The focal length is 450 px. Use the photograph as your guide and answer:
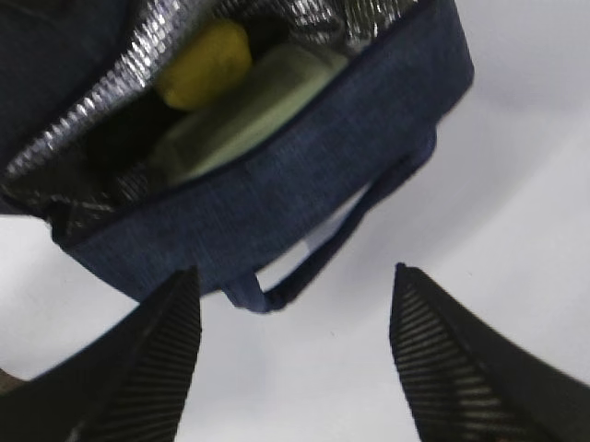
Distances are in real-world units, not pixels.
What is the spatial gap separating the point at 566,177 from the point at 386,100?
0.186 metres

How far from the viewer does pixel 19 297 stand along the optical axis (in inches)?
14.34

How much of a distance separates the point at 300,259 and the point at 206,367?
10.3 centimetres

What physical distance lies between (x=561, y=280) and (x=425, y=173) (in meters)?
0.112

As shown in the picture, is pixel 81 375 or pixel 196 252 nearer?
pixel 81 375

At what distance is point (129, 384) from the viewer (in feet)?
0.243

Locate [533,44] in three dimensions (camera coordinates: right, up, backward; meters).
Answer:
(0.174, 0.117, -0.335)

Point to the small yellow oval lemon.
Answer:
[204, 62]

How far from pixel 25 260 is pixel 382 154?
31.4 centimetres

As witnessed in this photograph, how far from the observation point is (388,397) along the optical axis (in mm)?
302

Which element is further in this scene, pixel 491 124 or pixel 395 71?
pixel 491 124

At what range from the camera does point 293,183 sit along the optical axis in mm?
193

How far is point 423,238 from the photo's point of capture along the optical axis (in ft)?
1.049

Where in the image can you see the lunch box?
[249, 105]

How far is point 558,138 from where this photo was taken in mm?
318

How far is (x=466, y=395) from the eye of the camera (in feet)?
0.246

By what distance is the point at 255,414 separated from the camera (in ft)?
1.031

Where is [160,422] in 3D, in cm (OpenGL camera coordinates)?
(-2.7, -4.4, -9.1)

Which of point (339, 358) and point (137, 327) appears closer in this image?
point (137, 327)
